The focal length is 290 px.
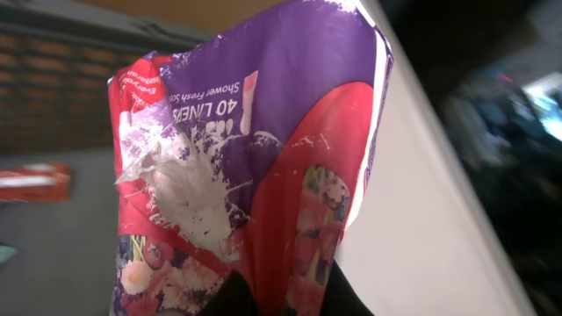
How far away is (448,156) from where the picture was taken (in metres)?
0.51

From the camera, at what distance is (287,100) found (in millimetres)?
76

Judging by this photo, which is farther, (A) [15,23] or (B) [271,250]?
(A) [15,23]

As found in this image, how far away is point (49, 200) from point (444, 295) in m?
0.65

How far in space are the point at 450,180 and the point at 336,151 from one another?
1.690ft

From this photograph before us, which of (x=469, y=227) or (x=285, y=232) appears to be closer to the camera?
(x=285, y=232)

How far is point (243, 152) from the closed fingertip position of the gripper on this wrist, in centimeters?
4.0

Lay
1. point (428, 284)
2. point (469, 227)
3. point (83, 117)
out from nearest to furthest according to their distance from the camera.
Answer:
1. point (83, 117)
2. point (469, 227)
3. point (428, 284)

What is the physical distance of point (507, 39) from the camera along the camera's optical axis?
2.139 feet

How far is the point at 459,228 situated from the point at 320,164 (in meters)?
0.54

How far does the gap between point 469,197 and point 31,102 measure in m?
0.63

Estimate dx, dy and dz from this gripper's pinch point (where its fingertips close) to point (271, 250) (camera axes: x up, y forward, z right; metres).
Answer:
(0.012, -0.028, -0.002)

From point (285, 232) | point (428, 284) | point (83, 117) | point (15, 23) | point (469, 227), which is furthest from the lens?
point (428, 284)

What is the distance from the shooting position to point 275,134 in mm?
76

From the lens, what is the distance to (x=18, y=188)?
1.049 feet

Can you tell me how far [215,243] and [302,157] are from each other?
37 mm

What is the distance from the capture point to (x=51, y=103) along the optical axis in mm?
290

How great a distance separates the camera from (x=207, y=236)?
0.276ft

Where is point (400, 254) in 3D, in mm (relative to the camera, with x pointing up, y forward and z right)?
(-192, 564, 234)

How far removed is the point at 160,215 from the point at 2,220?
372mm

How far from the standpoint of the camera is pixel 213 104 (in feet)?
0.30

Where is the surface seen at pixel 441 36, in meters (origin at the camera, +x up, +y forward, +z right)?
(0.319, 0.736, 0.412)

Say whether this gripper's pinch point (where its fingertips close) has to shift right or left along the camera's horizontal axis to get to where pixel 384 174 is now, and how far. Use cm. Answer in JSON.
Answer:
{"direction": "right", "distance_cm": 20.3}

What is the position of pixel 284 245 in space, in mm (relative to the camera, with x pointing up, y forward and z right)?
(-20, 67, 0)

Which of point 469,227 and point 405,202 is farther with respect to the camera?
point 405,202

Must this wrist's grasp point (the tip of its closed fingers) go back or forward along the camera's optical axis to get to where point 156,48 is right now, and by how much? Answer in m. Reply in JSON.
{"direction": "forward", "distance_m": 0.184}

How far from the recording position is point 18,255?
0.32 meters
